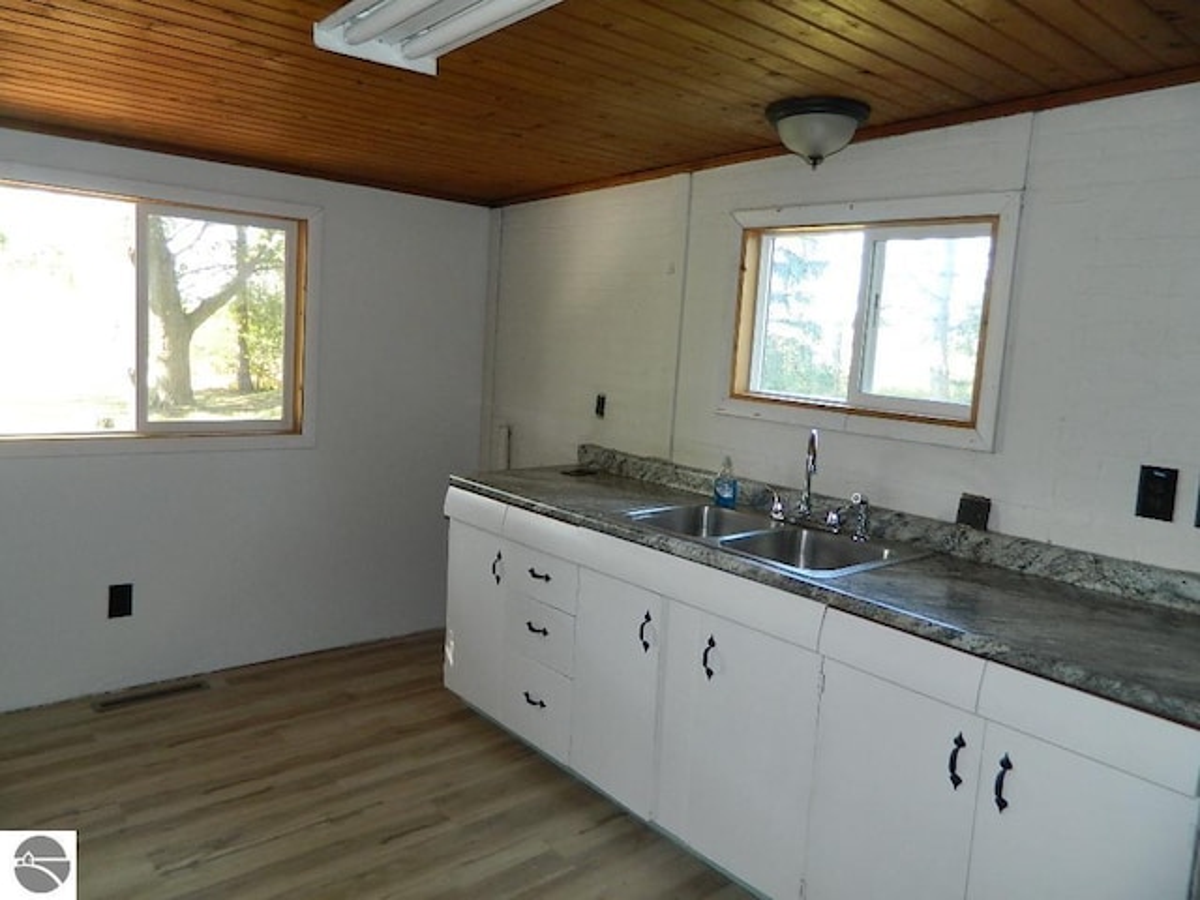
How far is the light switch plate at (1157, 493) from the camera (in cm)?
210.7
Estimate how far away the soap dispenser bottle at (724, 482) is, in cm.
305.1
